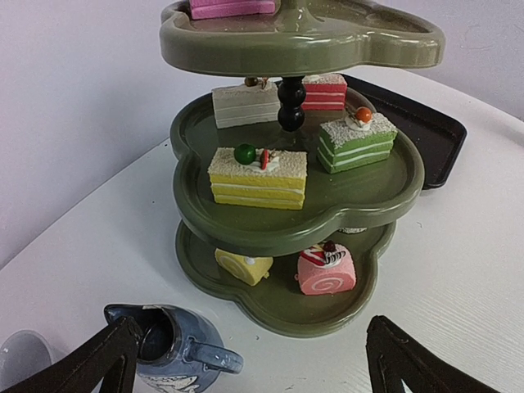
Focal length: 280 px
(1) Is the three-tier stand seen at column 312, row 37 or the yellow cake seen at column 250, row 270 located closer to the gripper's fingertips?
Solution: The three-tier stand
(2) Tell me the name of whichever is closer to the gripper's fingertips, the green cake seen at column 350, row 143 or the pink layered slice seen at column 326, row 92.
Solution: The green cake
